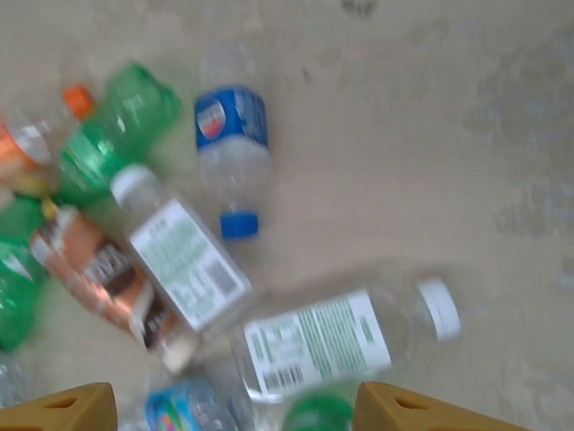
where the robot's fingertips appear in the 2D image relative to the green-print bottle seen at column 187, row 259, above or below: Below.
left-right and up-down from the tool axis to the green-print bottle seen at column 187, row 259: 3.9 cm to the left / 8.1 cm down.
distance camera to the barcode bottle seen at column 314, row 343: 29.6 cm.
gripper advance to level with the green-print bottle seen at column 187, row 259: 22.2 cm.
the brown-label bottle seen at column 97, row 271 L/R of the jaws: Left.
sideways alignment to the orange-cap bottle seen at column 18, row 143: 19.7 cm to the left.
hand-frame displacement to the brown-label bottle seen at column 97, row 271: 11.1 cm to the left / 9.1 cm down / 21.9 cm forward.
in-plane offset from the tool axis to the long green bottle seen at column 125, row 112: 9.3 cm to the left / 2.0 cm up.
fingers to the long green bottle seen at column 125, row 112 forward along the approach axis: 28.8 cm.
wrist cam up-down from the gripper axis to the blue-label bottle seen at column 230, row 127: 1.4 cm up.
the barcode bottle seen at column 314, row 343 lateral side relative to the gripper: Right.
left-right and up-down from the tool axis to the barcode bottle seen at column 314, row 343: 5.5 cm to the right / 11.9 cm down.
